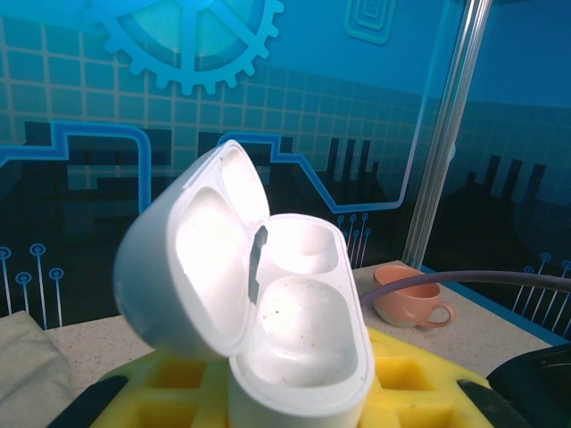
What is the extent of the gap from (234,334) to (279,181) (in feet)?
1.910

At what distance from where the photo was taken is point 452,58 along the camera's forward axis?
30.34 inches

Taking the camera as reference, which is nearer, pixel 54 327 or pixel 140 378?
pixel 140 378

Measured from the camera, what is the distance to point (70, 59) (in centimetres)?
41.9

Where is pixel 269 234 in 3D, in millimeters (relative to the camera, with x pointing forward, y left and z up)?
(99, 4, -6)

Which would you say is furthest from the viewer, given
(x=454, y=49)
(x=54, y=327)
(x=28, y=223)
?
(x=454, y=49)

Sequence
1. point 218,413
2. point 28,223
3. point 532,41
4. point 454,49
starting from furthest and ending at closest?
point 454,49, point 532,41, point 28,223, point 218,413

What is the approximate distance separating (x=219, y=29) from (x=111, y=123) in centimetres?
20.5

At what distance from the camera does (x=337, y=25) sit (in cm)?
60.2

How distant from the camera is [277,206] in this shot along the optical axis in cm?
65.1

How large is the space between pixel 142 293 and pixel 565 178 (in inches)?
31.50

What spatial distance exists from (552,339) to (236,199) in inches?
31.55

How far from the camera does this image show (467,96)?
2.552ft

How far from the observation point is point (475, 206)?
2.561 ft

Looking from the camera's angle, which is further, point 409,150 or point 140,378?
point 409,150

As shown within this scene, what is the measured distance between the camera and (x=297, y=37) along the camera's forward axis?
56.8 cm

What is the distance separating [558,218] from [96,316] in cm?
83.2

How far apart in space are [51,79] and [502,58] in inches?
31.88

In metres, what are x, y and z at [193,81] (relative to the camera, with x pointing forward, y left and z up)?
(0.503, 0.134, 0.192)

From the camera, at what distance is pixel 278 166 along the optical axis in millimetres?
627

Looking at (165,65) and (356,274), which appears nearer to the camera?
(165,65)

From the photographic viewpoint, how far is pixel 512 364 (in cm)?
13.1

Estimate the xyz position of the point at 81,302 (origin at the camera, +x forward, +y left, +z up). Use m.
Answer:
(0.513, 0.304, -0.133)
